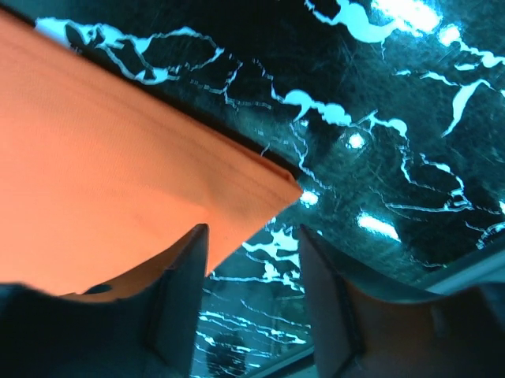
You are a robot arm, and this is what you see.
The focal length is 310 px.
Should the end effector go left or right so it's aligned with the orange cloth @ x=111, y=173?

left

